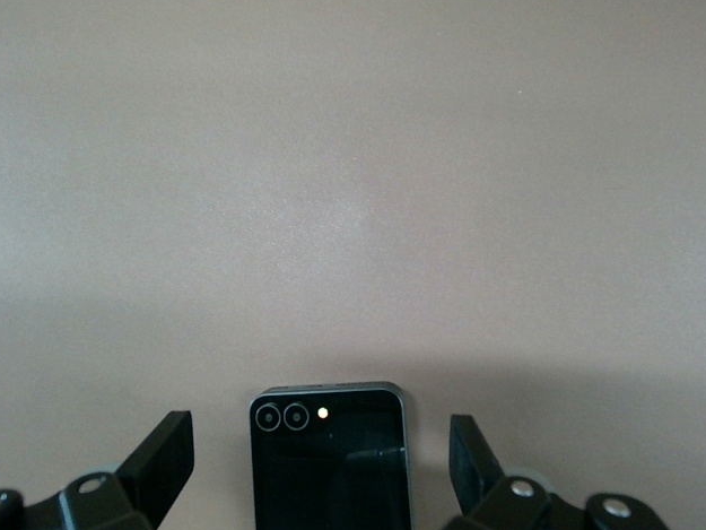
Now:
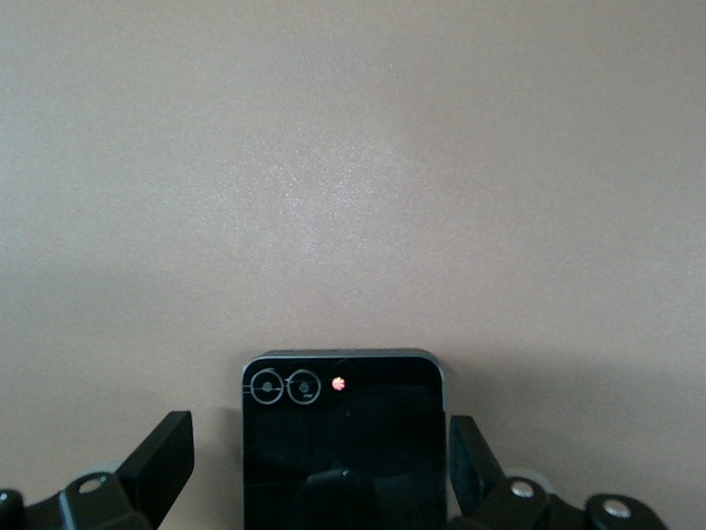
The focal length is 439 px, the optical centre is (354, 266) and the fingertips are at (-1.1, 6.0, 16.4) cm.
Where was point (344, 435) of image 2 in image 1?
[332, 450]
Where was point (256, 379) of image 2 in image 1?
[260, 411]
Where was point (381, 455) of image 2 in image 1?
[362, 465]
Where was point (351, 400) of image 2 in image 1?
[333, 425]
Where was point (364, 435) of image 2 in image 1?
[347, 450]
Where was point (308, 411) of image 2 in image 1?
[300, 435]
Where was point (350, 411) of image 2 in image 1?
[332, 434]
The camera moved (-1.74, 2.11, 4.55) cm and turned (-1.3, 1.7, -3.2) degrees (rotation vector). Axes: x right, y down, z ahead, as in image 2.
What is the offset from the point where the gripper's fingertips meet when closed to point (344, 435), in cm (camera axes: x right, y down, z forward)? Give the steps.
Same point in image 1: (332, 450)
Lens distortion: small
With the camera's turn undone = (332, 450) rotated by (1.3, -1.7, 3.2) degrees = (309, 437)
Shift in x = 309 - 344 = -35 px
Pixels from centre = 309 - 354 = -45 px
Depth = (focal length * move right - pixels from centre * move ahead) / shift = (439 * (-1.74) - (-45) * 4.55) / (-35) = (-763.86 - (-204.75)) / (-35) = -559.11 / (-35) = 16.0 cm
Right of the camera = (x - centre x) * depth / focal length = (344 - 354) * 16.0 / 439 = -0.4 cm
Down from the camera = (y - centre y) * depth / focal length = (435 - 266) * 16.0 / 439 = 6.2 cm
Offset = (right, down, depth) - fingertips = (-0.4, 6.2, 16.0) - (-1.1, 6.0, 16.4) = (0.7, 0.2, -0.4) cm
Between the fingers? yes
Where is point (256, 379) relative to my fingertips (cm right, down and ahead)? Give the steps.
Same point in image 1: (260, 411)
Lens distortion: small, but the parallax is too slight for a reliable depth
Depth: about 15.7 cm
Right of the camera = (x - centre x) * depth / focal length = (256 - 354) * 15.7 / 439 = -3.5 cm
Down from the camera = (y - centre y) * depth / focal length = (379 - 266) * 15.7 / 439 = 4.0 cm
Offset = (right, down, depth) - fingertips = (-3.5, 4.0, 15.7) - (-1.1, 6.0, 16.4) = (-2.4, -2.0, -0.7) cm
Between the fingers? no
